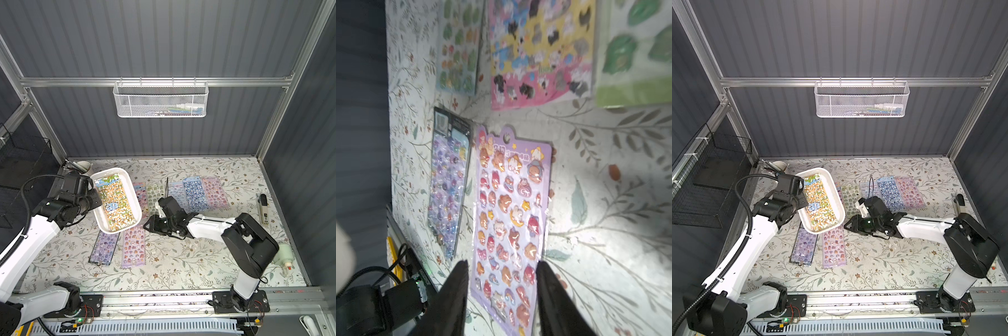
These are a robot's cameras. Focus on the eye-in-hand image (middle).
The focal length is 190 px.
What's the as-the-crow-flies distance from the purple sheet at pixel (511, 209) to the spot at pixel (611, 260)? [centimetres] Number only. 9
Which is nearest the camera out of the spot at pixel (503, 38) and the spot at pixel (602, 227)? spot at pixel (602, 227)
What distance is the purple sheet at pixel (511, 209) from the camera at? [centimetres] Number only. 18
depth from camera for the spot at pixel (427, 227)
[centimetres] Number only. 34
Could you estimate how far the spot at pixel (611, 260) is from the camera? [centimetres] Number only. 12
